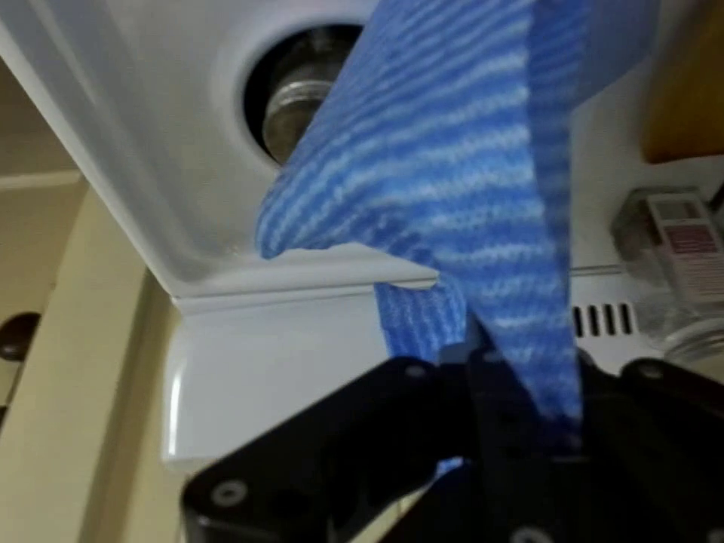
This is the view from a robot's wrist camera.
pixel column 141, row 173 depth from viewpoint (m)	0.310
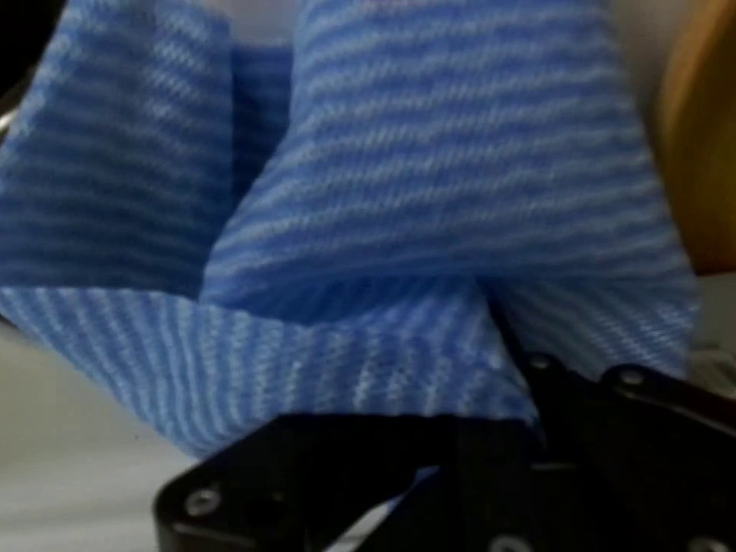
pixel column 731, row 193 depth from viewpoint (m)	0.151
